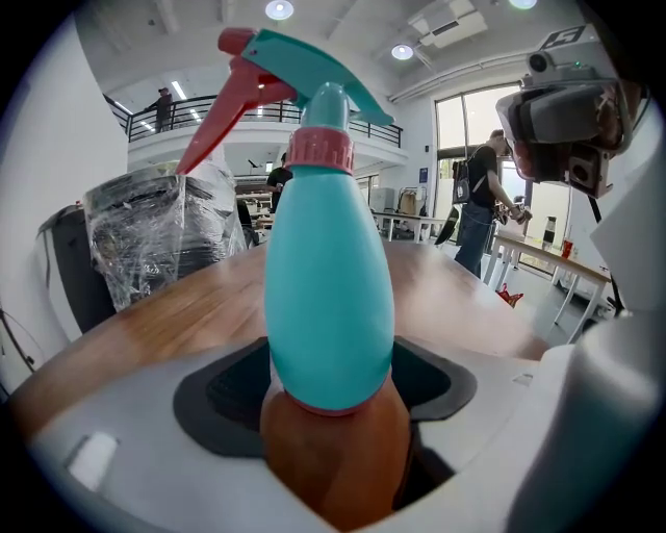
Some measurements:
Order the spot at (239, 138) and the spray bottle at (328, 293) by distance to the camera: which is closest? The spray bottle at (328, 293).
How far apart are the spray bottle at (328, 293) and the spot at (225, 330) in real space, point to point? About 151 millimetres.
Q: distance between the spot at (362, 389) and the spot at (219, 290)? About 245 millimetres.
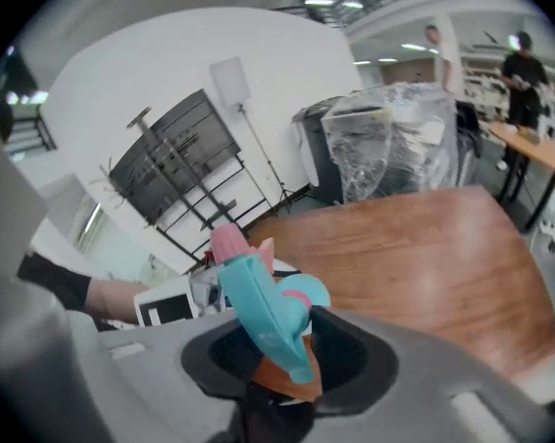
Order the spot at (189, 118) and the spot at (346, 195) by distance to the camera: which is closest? The spot at (346, 195).
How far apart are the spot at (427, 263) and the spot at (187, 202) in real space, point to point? About 1536 millimetres.
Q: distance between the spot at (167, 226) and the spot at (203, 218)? About 549 millimetres.
